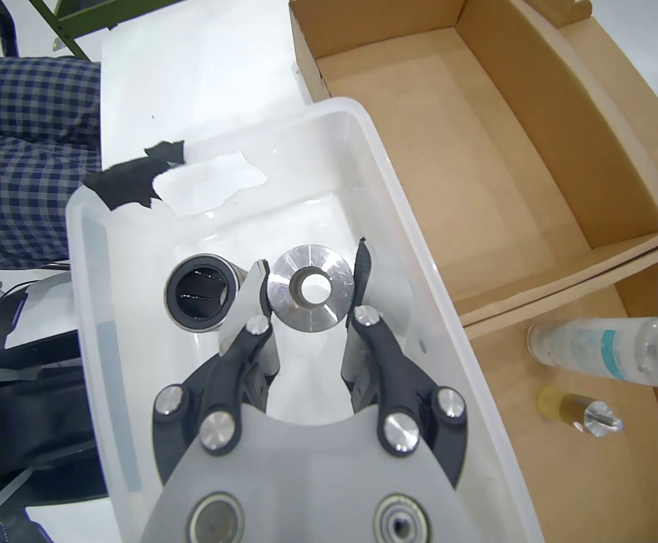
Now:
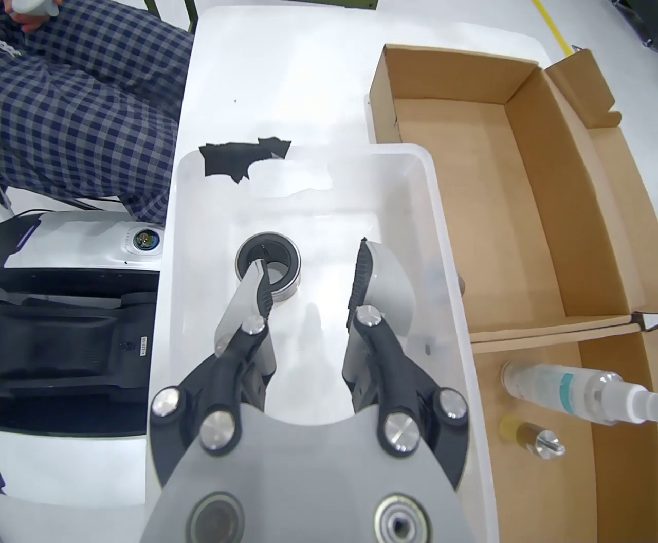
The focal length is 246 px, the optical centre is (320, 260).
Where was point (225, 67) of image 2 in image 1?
[136, 84]
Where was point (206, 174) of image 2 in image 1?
[111, 207]
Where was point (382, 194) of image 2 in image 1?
[331, 170]
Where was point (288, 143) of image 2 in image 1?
[180, 143]
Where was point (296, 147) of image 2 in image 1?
[195, 145]
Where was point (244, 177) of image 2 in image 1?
[153, 198]
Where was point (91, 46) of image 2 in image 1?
[14, 109]
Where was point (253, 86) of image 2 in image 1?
[169, 94]
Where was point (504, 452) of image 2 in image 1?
[551, 430]
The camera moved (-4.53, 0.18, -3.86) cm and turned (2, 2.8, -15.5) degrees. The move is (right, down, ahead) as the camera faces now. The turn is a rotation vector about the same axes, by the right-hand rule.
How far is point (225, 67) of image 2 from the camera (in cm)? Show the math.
Same point in image 1: (136, 84)
Lens distortion: too large to triangulate
Depth by eye ≈ 32.2 cm
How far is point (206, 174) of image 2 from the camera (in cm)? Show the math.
Same point in image 1: (111, 207)
Lens distortion: too large to triangulate
Depth by eye ≈ 19.6 cm
